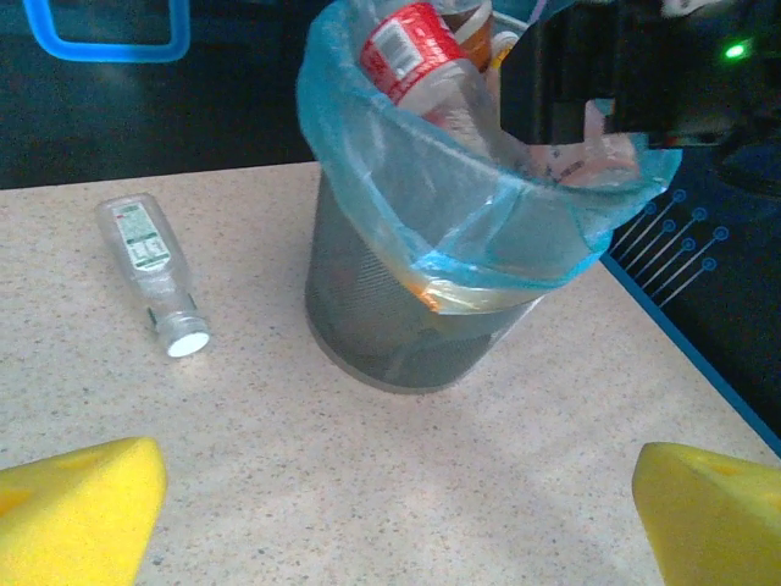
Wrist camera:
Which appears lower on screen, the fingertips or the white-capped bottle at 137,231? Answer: the fingertips
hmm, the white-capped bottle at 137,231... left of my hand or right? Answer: left
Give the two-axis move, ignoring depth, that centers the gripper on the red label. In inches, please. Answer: right 0.3 in, up 3.1 in
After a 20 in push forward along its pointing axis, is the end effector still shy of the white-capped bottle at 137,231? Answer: nope
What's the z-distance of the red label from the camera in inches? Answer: 11.8 in
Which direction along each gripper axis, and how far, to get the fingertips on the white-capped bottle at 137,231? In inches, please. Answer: left 9.6 in, down 3.0 in, forward 13.6 in
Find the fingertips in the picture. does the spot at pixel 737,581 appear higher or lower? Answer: lower
